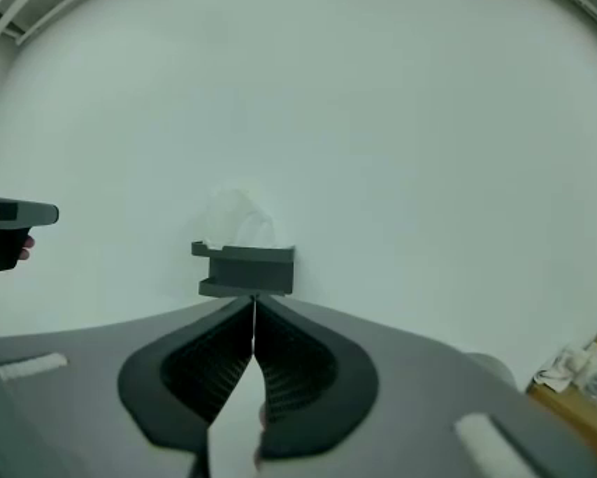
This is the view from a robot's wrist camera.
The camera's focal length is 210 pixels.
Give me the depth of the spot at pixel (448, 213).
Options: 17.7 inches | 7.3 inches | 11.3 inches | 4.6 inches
17.7 inches
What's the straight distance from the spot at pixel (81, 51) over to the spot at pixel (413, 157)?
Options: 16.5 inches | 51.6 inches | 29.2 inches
51.6 inches
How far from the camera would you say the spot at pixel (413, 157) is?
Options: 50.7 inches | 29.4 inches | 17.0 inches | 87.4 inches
17.0 inches
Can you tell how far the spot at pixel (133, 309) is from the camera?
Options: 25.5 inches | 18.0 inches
18.0 inches
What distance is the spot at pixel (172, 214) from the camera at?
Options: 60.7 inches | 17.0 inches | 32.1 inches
17.0 inches
